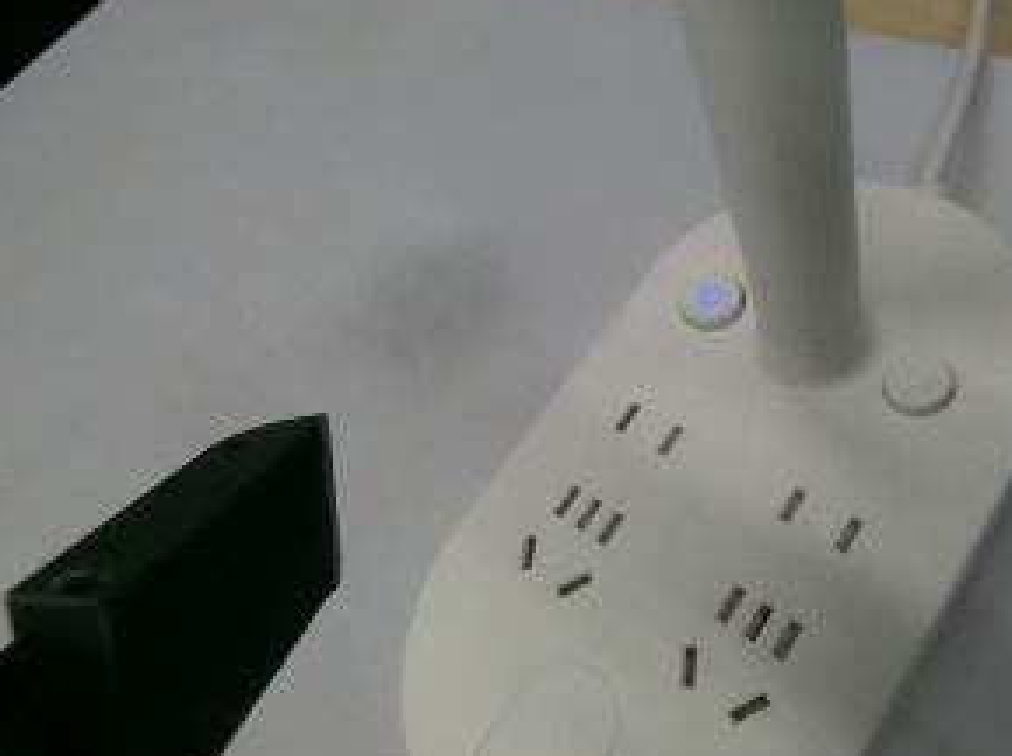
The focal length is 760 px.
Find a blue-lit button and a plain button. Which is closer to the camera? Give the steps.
Blue-lit button: pixel (716, 295), depth ≈ 18.5 cm
Plain button: pixel (919, 386), depth ≈ 15.7 cm
Depths: 15.7 < 18.5
Closer: plain button
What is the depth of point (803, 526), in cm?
15.2
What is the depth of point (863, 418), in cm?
16.0
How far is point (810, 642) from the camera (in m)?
0.14
